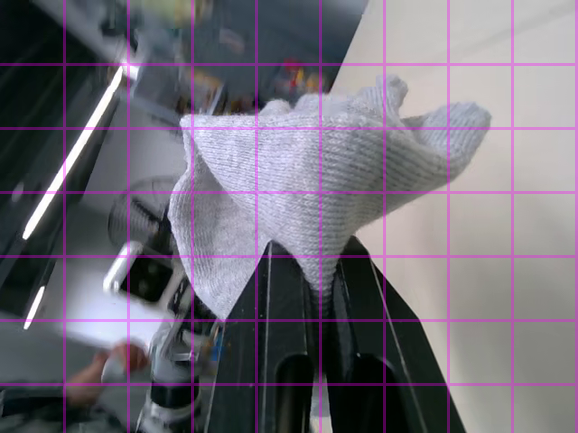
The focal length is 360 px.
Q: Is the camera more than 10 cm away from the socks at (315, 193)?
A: no
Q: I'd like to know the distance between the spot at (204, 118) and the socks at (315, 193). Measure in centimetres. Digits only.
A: 5.0
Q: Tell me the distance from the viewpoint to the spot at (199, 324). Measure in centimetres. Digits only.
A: 36.1
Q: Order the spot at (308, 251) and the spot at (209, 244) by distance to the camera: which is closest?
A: spot at (308, 251)
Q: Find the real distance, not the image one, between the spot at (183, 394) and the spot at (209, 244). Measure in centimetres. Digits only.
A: 33.8
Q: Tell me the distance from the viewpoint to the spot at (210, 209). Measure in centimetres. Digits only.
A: 12.0
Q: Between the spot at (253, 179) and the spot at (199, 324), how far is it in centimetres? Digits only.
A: 31.8
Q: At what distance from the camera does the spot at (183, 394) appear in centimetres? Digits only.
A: 38.5
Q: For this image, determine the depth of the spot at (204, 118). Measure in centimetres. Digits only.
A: 9.8
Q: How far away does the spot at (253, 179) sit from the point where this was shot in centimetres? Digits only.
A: 7.8
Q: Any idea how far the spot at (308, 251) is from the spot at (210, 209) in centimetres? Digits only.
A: 6.2
